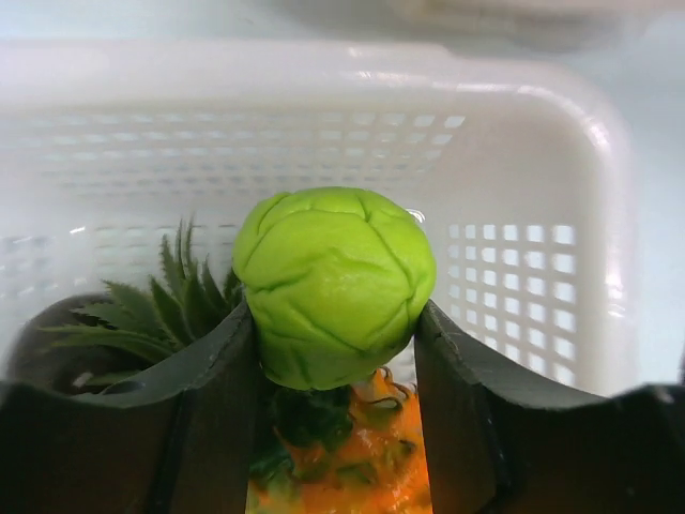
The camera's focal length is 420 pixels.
camera-to-spot at <572, 395> distance - 6.6 cm
shallower of the spot at <614, 29> and the spot at <402, 58> - the spot at <402, 58>
the spot at <398, 480> depth estimate - 13.5 cm
estimated depth of the spot at <210, 149> - 15.8 cm
the spot at <163, 102> or the spot at <139, 245> farther away - the spot at <139, 245>
direct distance the spot at <210, 149>–the spot at <402, 58> - 7.7 cm
line length the spot at <614, 29> to the spot at <572, 395> - 26.9 cm
